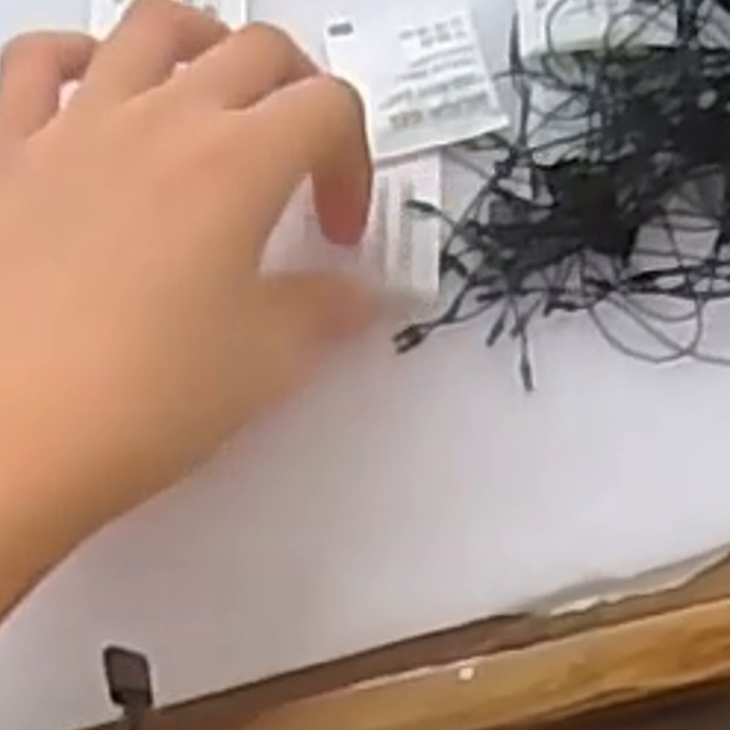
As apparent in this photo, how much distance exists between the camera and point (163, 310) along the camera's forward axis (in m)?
0.322

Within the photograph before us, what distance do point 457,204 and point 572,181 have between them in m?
0.029

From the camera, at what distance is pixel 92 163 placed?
0.339 metres

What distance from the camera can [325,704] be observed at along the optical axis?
38.4cm

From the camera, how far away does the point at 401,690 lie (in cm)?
38.6

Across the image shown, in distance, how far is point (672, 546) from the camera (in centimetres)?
39.2

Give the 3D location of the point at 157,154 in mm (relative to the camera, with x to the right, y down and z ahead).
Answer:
(-41, -42, 334)

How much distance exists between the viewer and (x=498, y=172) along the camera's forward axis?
1.373 ft

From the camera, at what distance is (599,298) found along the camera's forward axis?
1.340ft

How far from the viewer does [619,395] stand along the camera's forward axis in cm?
40.1

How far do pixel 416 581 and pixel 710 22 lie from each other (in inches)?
6.43

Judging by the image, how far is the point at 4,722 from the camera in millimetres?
365

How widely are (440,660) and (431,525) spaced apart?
3.2 cm

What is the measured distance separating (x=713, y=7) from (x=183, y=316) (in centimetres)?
18.2

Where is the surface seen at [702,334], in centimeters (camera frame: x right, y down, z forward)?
(8.3, -0.8, 40.3)

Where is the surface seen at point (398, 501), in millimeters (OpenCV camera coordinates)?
(8, 33, 393)

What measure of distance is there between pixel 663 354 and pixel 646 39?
81 mm
